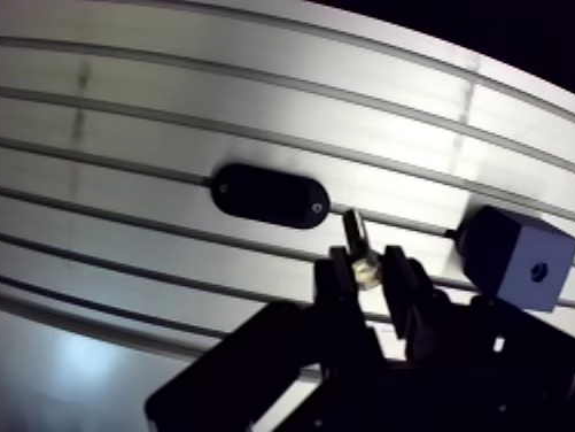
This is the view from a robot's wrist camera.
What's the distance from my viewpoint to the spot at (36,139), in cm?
36.4cm
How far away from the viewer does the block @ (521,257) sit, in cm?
33.8cm
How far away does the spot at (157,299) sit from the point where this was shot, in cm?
41.2cm
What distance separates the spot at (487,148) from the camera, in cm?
38.3cm
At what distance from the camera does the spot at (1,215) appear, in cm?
38.2cm
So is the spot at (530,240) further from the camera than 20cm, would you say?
Yes
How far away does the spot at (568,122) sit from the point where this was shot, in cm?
37.7cm
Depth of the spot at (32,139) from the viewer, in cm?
36.4cm
